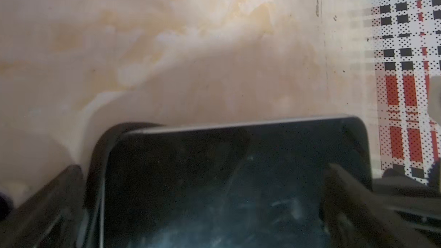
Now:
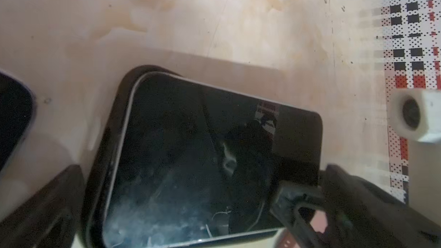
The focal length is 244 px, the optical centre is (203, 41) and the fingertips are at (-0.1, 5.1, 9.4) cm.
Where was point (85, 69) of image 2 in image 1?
[68, 145]
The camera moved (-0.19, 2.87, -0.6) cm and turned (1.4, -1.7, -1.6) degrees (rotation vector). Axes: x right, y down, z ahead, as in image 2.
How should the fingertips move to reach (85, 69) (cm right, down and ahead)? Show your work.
In image 1: (68, 145)
Lens distortion: small
With the camera's turn undone = (68, 145) rotated by (-1.4, 1.7, 1.6) degrees = (73, 147)
Parallax in y = 147 - 69 = 78 px
Pixels from centre = 147 - 41 = 106 px
Depth = (focal length · move down - pixels from centre · move ahead) / parallax = (244 · 2.87 - 106 · (-0.6)) / 78 = (700.28 - (-63.6)) / 78 = 763.88 / 78 = 9.8 cm
Right of the camera = (x - centre x) · depth / focal length = (85 - 203) · 9.8 / 244 = -4.7 cm
Down from the camera = (y - centre y) · depth / focal length = (69 - 41) · 9.8 / 244 = 1.1 cm
From the fingertips = (right, down, depth) - fingertips = (-4.7, 1.1, 9.8) - (-0.1, 5.1, 9.4) = (-4.6, -4.0, 0.4) cm
Between the fingers? no
